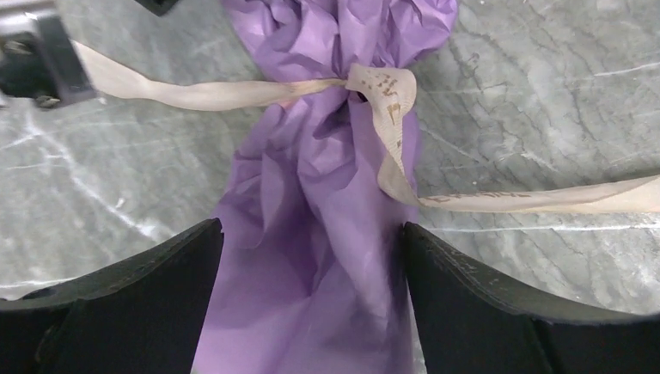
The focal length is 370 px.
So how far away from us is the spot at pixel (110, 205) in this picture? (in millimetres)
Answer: 272 mm
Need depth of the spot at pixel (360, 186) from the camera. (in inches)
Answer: 5.4 in
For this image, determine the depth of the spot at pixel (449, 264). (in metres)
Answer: 0.098 m
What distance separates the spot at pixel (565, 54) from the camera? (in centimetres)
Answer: 18.7 cm
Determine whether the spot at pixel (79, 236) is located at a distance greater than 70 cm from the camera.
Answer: no
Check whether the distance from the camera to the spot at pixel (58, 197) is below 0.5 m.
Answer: yes
